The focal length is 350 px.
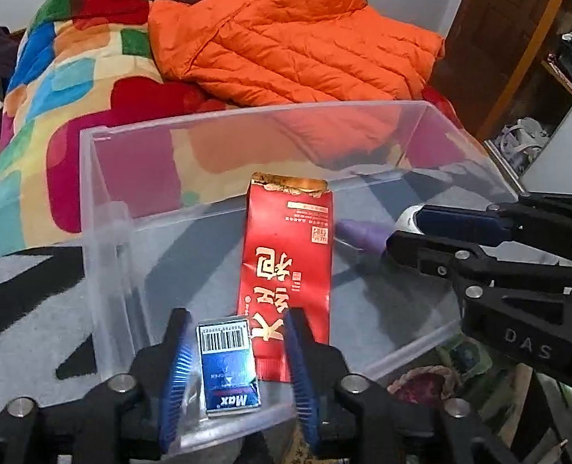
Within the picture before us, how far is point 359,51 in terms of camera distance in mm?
468

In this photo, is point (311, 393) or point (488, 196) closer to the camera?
point (311, 393)

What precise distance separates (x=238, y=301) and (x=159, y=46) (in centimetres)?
47.7

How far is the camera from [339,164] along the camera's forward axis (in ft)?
0.868

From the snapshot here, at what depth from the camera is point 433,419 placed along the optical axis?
0.066 meters

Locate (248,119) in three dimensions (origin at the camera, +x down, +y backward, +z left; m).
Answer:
(-0.067, -0.197, 0.021)

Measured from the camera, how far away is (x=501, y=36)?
5.033 ft

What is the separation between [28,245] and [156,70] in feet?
1.156

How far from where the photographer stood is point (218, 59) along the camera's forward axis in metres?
0.448

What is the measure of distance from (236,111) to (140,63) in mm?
407

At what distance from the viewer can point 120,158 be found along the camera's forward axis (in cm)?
17.8

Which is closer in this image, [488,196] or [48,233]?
[488,196]

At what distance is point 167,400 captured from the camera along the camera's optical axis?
0.234 ft

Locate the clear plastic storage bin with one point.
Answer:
(390, 309)

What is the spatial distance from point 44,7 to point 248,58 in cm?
48.5

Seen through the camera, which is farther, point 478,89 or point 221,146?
point 478,89

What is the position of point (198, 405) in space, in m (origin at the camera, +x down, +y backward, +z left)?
(0.087, -0.153, 0.041)

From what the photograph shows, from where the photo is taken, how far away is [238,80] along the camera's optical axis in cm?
42.6
